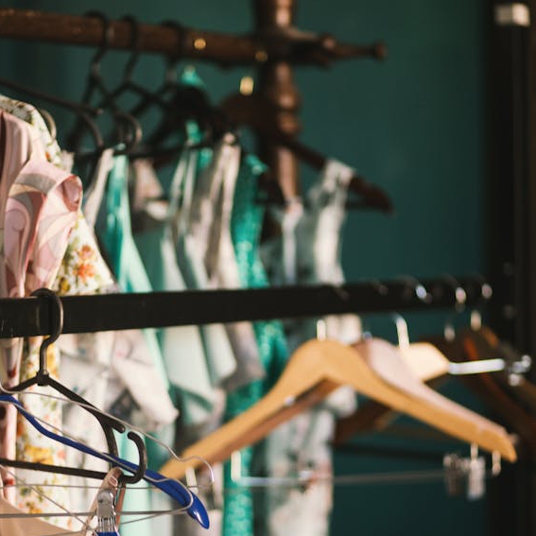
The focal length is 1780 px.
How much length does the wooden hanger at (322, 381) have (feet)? Maybe 1.4 feet.
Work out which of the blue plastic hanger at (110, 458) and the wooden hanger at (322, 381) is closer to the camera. The blue plastic hanger sits closer.
